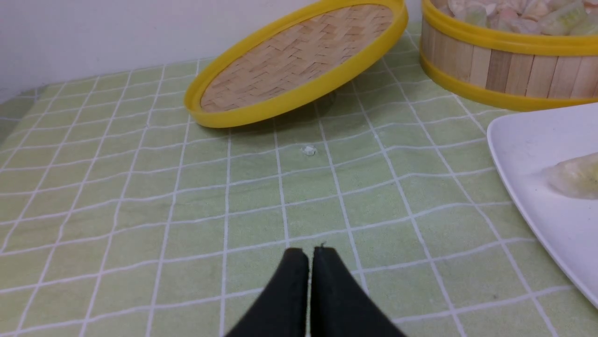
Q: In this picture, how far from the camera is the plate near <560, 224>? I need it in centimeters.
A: Roughly 28.8 centimeters from the viewpoint.
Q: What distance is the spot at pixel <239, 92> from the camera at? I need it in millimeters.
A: About 487 millimeters.
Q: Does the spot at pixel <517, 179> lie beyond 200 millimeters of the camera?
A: yes
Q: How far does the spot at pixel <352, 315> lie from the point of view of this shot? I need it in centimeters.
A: Depth: 8.1 centimeters.
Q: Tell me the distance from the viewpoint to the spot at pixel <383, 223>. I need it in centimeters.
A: Maybe 31.6 centimeters.
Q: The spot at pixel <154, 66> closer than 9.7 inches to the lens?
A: no
